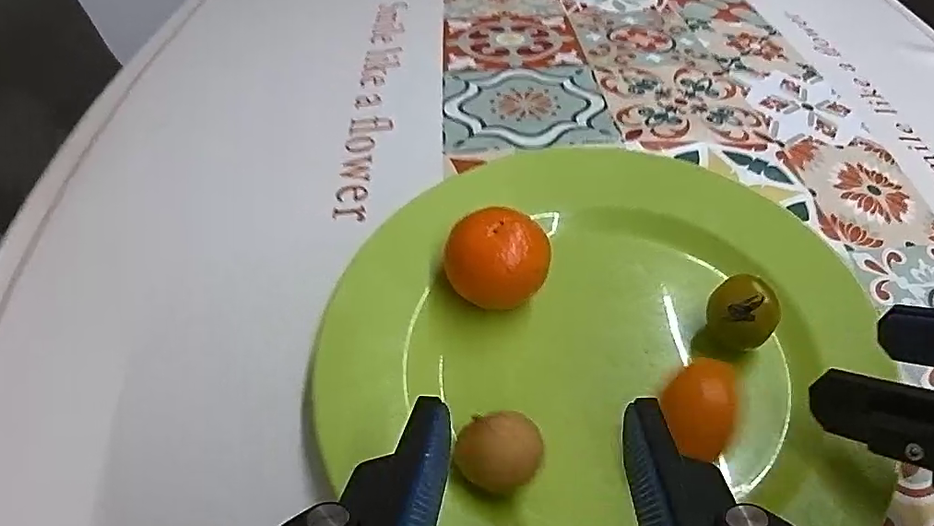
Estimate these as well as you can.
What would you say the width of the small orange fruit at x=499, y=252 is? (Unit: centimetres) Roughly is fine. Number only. 4
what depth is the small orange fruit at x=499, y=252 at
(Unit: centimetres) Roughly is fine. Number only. 20
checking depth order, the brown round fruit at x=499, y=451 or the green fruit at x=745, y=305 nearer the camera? brown round fruit
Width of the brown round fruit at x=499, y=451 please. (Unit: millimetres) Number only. 27
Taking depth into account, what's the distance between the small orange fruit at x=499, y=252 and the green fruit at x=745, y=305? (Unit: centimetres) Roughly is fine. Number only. 9
